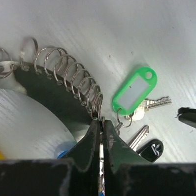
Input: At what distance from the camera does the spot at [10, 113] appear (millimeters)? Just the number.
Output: 140
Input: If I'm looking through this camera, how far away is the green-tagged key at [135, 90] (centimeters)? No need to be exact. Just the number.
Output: 17
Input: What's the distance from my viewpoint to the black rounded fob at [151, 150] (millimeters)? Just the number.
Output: 192
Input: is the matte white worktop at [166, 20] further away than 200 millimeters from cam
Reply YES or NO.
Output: NO.
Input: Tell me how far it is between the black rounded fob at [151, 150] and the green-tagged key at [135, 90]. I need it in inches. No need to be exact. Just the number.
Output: 3
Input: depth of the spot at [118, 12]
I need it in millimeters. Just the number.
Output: 148
